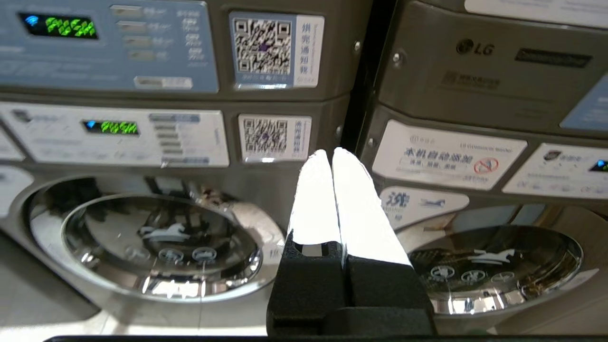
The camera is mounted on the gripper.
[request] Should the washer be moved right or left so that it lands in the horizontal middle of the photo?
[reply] Left
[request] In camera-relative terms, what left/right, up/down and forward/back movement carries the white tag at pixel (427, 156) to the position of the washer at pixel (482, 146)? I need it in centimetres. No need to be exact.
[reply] 7 cm right; 1 cm up; 2 cm back
